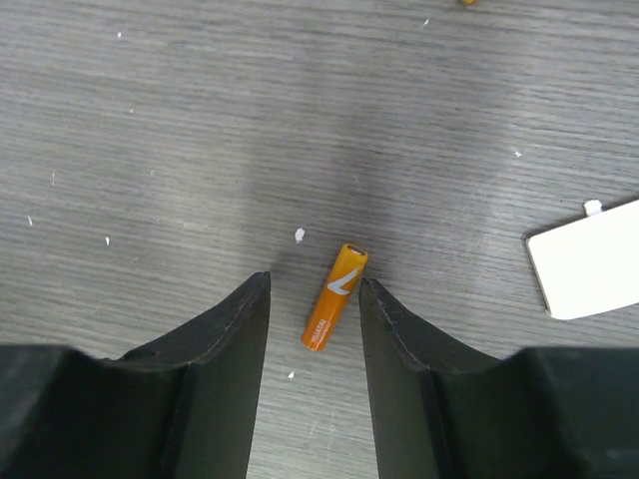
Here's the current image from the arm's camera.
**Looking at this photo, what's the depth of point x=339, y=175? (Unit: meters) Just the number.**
0.141

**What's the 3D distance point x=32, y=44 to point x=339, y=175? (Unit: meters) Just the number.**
0.123

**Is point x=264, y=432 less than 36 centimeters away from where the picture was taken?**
yes

